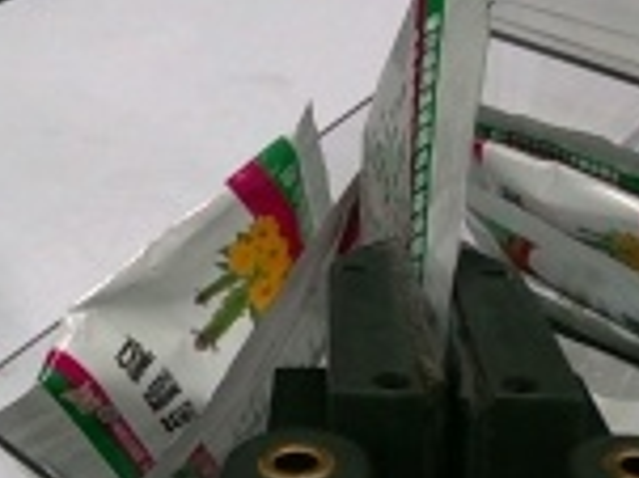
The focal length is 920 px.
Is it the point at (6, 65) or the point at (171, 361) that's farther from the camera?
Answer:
point at (6, 65)
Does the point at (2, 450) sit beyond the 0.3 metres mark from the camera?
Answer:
Nope
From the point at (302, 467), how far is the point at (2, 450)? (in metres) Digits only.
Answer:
0.088
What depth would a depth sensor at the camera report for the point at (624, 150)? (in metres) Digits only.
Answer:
0.201
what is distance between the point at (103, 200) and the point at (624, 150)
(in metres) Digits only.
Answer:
0.222
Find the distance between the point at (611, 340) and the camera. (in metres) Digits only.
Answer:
0.191
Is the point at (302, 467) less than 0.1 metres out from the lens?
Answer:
Yep
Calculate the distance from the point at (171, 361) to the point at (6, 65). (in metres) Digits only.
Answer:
0.329
